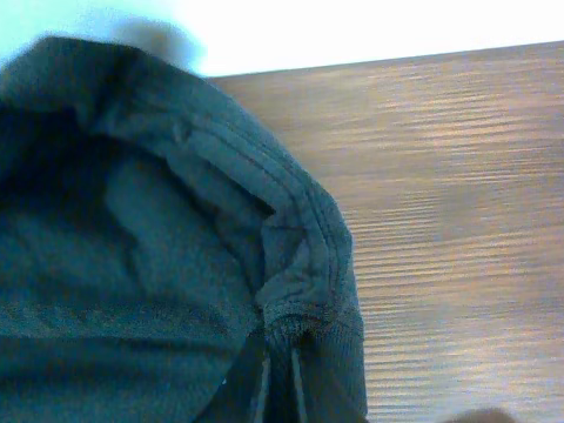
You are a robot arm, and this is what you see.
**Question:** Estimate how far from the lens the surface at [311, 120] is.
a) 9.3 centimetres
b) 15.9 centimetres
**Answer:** b)

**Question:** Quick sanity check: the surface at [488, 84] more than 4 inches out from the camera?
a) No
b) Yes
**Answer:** b)

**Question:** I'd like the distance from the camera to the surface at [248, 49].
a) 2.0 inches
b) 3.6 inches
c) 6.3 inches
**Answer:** c)

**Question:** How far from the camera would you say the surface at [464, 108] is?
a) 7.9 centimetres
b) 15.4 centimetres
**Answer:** b)

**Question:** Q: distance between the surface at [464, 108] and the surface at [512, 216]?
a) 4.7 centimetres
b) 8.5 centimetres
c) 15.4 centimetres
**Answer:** a)

